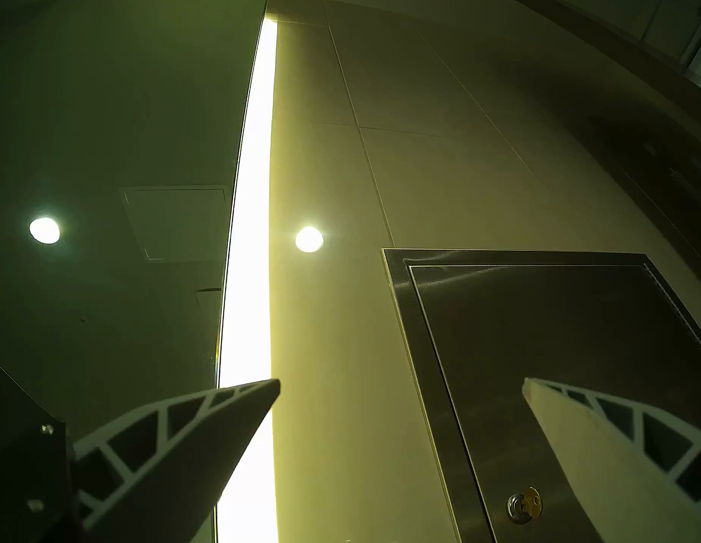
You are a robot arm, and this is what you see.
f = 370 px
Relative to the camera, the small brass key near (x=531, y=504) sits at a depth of 24.7 centimetres.
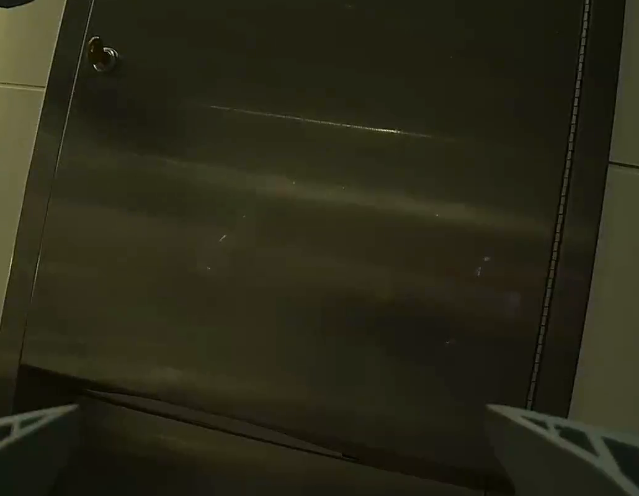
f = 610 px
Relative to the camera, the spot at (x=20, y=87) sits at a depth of 48.8 centimetres.
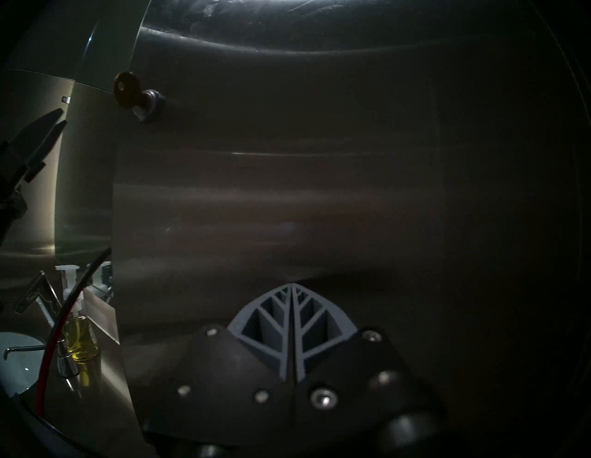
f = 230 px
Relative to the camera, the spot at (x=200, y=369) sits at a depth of 6.3 centimetres.
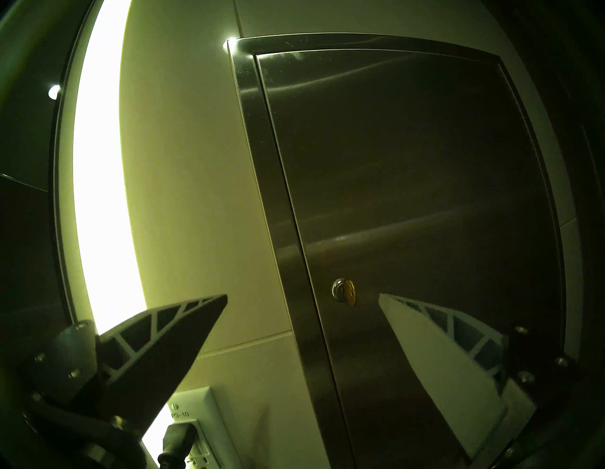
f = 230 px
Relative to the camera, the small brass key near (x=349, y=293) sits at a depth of 21.1 centimetres.
